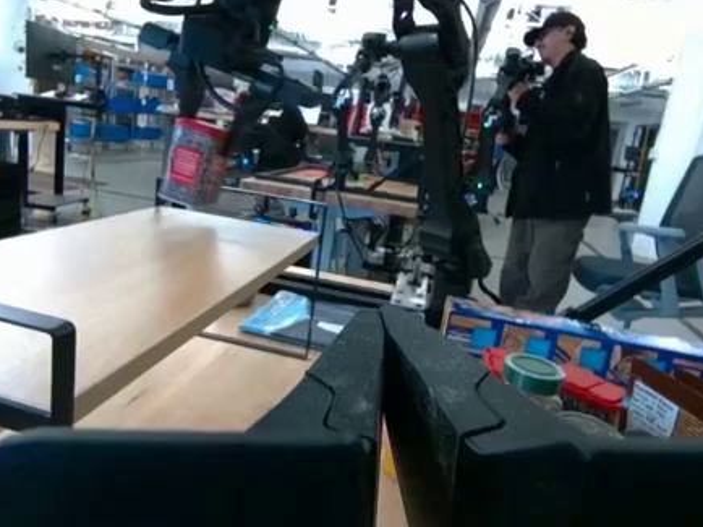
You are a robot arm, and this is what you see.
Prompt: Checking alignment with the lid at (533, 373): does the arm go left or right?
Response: Right

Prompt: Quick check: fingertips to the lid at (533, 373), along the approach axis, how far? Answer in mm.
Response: 229 mm

